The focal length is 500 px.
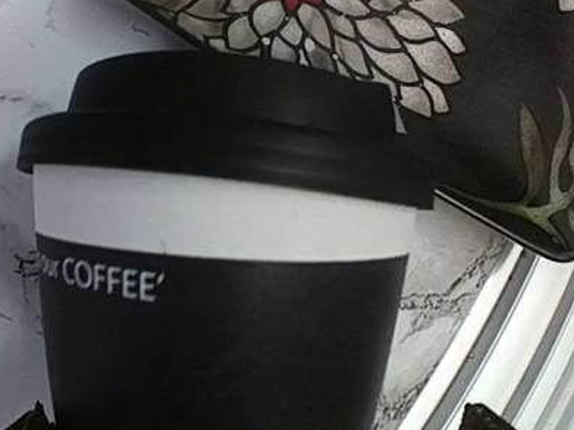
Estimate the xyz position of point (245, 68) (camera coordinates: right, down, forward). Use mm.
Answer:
(-6, -23, 75)

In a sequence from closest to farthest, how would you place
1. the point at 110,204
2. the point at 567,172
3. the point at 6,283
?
1. the point at 110,204
2. the point at 6,283
3. the point at 567,172

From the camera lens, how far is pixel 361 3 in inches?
6.39

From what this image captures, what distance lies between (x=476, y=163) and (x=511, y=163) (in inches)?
0.63

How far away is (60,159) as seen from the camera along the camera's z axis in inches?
2.98

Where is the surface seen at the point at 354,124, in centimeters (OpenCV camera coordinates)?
(1.1, -1.5, 8.2)

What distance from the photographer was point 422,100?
16.1cm

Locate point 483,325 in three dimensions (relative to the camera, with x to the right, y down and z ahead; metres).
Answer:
(0.073, 0.041, 0.171)

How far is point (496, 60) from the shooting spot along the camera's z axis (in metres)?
0.172

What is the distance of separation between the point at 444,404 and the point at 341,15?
0.462 feet

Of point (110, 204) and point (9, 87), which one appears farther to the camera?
point (9, 87)

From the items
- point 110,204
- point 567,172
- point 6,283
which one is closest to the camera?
point 110,204

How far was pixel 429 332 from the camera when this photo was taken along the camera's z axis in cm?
16.4

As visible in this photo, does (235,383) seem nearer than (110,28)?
Yes

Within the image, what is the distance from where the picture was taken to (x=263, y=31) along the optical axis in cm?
14.8

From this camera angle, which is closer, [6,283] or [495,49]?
[6,283]

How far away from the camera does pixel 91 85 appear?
3.33 inches

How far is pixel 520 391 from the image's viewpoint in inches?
6.76

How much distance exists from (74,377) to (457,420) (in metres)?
0.138

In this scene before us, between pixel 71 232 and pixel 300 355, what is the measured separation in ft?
0.141

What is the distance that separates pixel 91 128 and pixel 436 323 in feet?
0.440

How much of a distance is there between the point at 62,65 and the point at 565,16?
0.204 meters

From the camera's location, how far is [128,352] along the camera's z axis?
7.6cm
